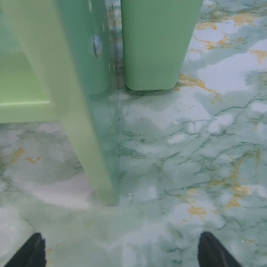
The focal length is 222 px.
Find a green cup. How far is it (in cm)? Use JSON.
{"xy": [156, 16], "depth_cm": 16.1}
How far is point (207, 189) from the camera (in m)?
0.180
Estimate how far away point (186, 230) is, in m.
0.165
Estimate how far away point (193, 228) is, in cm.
16.5
